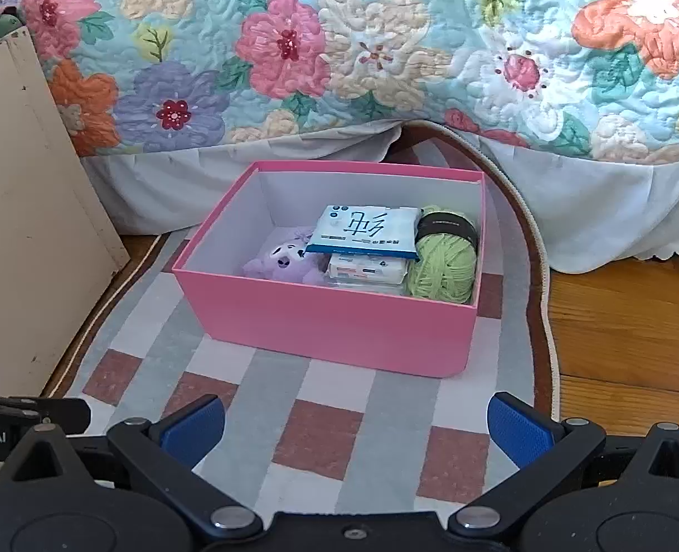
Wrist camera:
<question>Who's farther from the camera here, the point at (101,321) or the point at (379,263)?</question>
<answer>the point at (101,321)</answer>
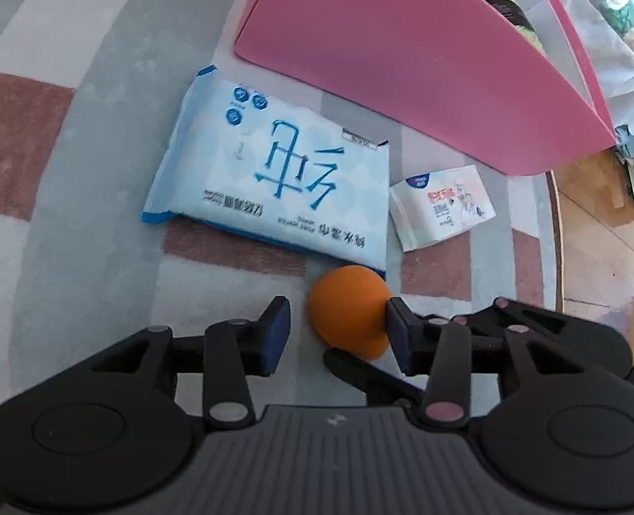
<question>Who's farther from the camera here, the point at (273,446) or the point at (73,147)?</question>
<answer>the point at (73,147)</answer>
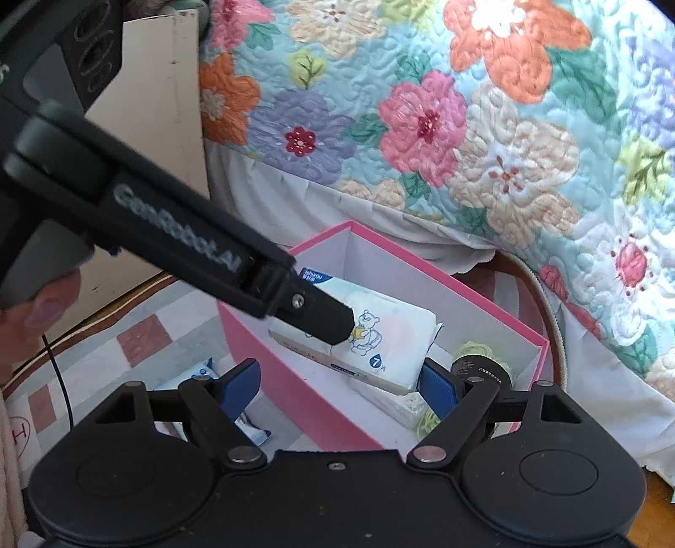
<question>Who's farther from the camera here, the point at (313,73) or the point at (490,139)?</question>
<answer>the point at (313,73)</answer>
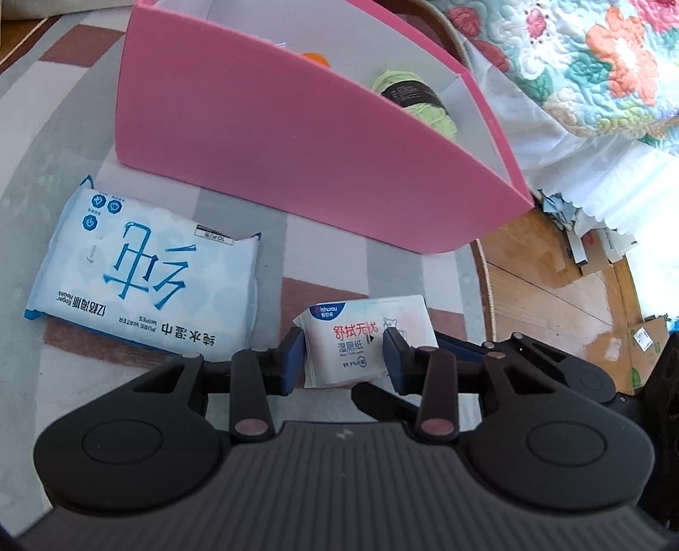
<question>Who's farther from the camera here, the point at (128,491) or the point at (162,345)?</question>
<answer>the point at (162,345)</answer>
